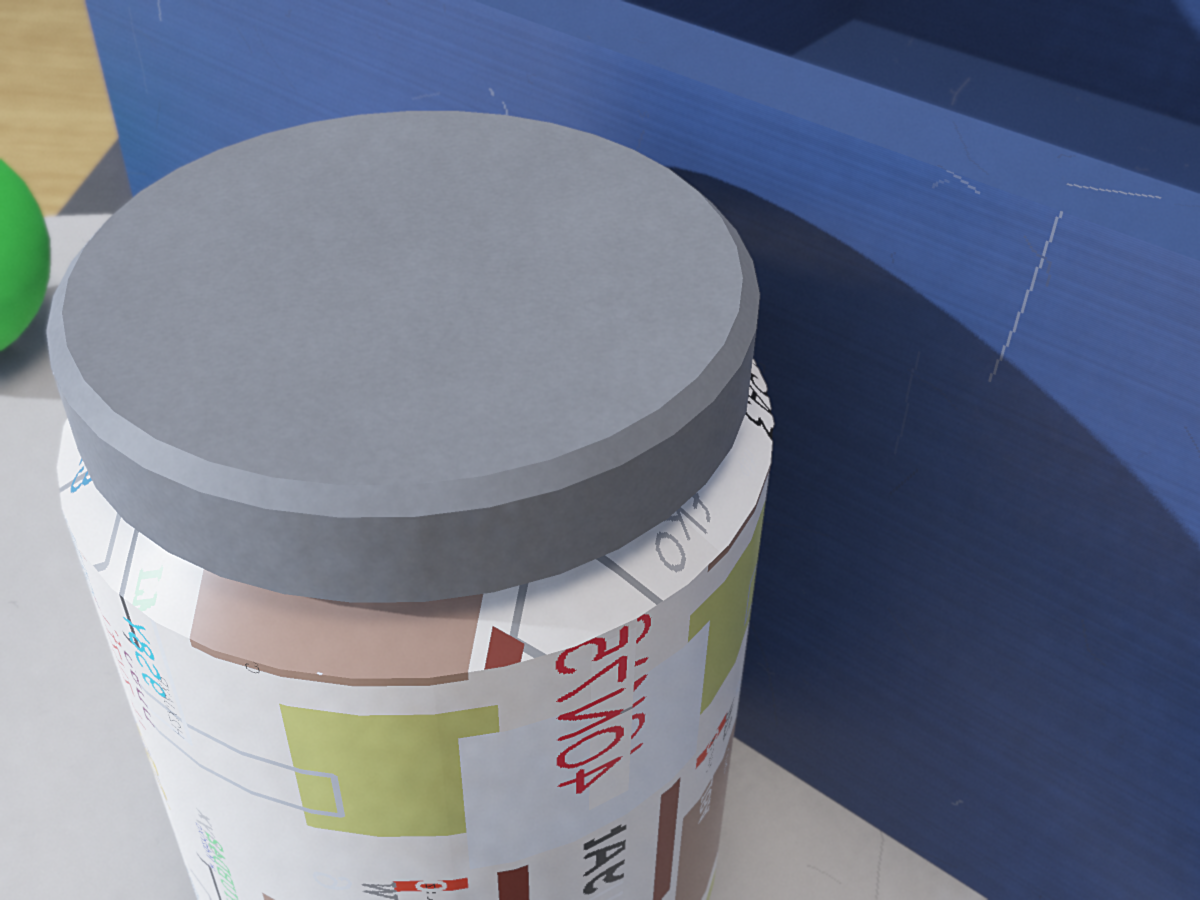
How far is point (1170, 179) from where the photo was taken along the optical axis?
387 millimetres

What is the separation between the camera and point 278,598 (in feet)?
0.413

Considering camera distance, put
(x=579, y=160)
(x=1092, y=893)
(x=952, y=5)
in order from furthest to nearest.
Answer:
(x=952, y=5)
(x=1092, y=893)
(x=579, y=160)

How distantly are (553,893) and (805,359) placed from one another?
0.250 ft

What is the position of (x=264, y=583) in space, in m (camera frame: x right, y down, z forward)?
(-0.031, 0.013, 0.123)

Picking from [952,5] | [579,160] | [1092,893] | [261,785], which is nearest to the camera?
[261,785]

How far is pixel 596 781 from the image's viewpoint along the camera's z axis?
0.145 meters

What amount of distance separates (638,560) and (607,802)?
34 mm

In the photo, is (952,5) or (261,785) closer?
(261,785)

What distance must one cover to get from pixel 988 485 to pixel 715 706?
4.6cm

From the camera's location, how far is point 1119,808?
18.2 centimetres

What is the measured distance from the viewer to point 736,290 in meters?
0.139

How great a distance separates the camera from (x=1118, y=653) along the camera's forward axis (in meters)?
0.168

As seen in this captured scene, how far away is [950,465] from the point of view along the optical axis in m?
0.171

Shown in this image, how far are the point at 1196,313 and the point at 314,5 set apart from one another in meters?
0.140

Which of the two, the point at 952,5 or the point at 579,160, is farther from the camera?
the point at 952,5

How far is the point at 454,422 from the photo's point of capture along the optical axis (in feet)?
0.400

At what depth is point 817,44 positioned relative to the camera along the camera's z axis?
0.455m

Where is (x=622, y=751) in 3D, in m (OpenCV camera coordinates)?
(0.002, 0.033, 0.144)

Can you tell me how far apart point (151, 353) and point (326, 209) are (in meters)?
0.031

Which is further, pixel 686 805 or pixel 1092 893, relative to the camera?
pixel 1092 893

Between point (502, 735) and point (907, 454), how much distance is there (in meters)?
0.072

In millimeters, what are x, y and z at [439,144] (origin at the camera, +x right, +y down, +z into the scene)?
(-20, -38, 163)
